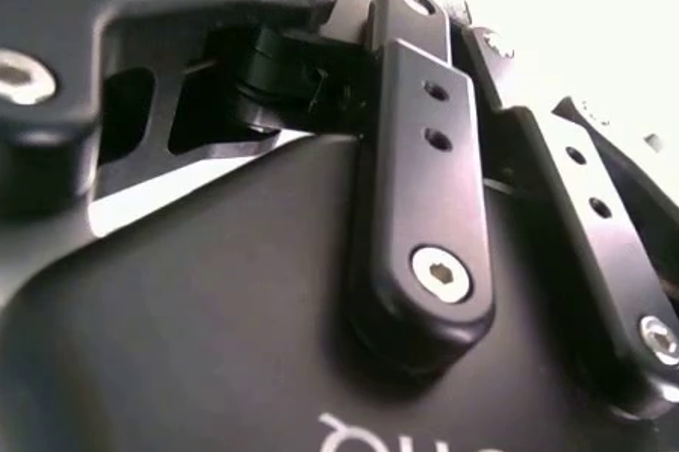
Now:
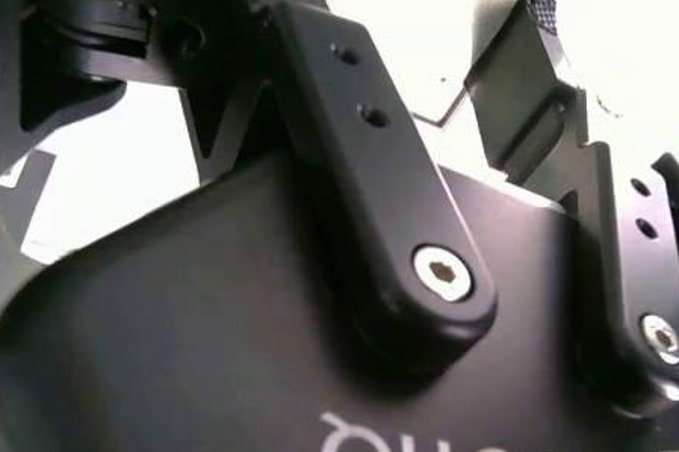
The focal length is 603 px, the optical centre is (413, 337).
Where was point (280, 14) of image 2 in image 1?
moved
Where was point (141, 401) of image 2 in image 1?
on the gripper
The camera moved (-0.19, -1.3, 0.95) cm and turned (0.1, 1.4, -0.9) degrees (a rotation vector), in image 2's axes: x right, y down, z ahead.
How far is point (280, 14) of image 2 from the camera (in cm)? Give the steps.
Same point in image 1: it moved, so can't triangulate
Depth by eye ≈ 9.7 cm
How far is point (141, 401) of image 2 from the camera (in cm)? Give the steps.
Same point in image 1: it moves with the camera, so can't triangulate
Depth by eye ≈ 5.7 cm
